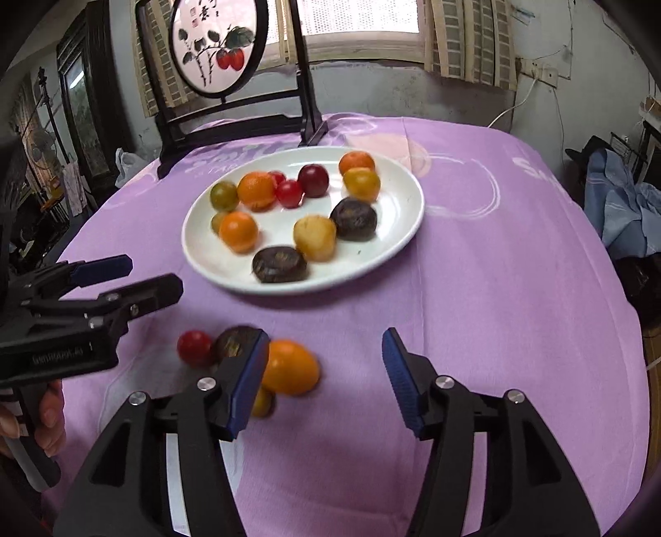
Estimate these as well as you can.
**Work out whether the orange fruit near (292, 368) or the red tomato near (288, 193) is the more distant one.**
The red tomato

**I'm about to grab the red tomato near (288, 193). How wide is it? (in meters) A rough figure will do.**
Approximately 0.03 m

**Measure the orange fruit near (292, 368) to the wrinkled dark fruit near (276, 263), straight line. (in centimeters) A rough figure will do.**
Approximately 8 cm

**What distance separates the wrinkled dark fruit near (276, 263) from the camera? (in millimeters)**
Approximately 191 mm

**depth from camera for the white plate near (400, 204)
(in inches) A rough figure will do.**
Approximately 10 in

